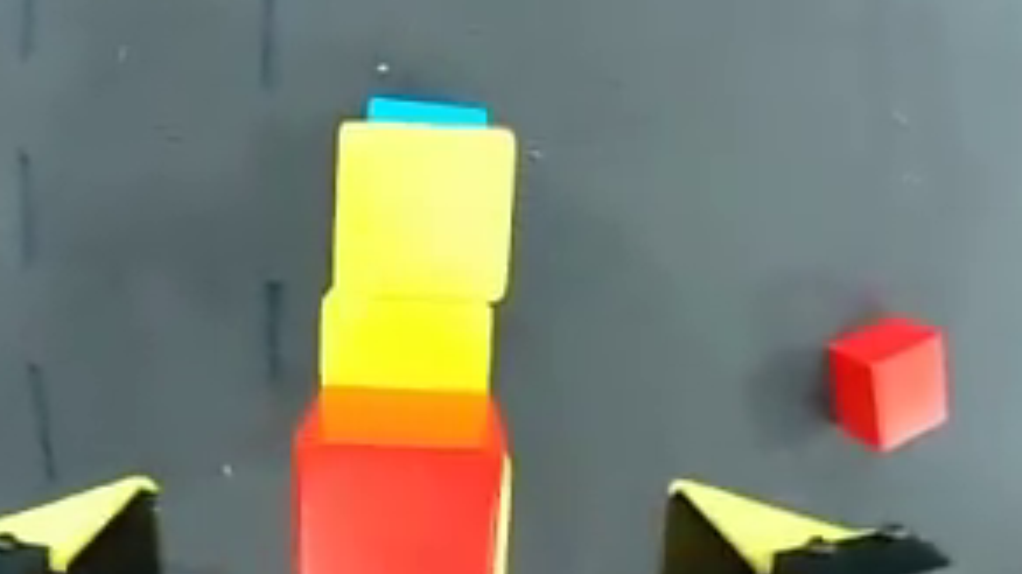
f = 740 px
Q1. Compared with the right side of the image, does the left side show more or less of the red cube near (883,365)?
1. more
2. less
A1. 2.

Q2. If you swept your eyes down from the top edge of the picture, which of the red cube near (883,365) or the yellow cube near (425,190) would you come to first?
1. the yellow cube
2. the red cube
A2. 1.

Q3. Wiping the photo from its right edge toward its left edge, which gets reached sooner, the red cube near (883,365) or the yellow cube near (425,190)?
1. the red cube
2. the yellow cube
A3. 1.

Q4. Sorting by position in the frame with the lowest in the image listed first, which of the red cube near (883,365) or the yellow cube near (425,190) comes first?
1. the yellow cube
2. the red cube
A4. 2.

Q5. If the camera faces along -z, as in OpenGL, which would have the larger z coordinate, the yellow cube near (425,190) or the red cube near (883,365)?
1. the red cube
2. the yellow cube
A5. 2.

